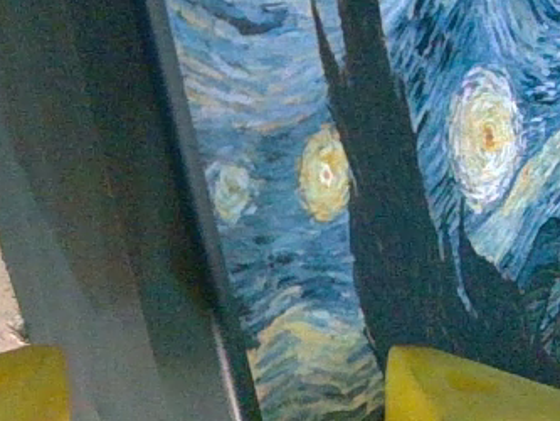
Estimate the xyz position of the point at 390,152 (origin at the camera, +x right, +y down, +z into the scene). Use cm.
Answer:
(1.5, -0.8, 9.2)

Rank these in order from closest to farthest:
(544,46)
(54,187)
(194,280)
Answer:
1. (194,280)
2. (54,187)
3. (544,46)

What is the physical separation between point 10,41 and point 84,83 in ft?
0.070

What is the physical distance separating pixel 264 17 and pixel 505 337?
76 mm

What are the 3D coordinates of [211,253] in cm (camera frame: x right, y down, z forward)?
(-0.8, 0.5, 7.2)

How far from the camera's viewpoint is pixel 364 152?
8.8cm

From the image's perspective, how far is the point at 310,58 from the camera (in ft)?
0.258

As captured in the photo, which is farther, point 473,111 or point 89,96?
point 473,111

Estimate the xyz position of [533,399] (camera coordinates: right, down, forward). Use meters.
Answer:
(0.028, 0.021, 0.079)

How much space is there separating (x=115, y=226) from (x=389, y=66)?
0.140 ft

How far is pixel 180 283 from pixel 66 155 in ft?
0.087

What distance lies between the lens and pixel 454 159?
0.340ft

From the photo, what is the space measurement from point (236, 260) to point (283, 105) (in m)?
0.019

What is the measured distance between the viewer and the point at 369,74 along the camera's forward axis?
0.087 m

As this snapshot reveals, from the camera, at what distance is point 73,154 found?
0.086 metres

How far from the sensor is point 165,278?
0.078 metres

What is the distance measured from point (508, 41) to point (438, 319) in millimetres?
48

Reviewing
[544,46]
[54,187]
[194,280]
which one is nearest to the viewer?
[194,280]

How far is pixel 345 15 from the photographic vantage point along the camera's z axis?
0.270 ft

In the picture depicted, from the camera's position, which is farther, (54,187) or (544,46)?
(544,46)

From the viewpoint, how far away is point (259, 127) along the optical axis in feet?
0.244

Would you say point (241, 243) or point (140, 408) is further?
point (140, 408)

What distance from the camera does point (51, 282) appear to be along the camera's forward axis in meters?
0.111
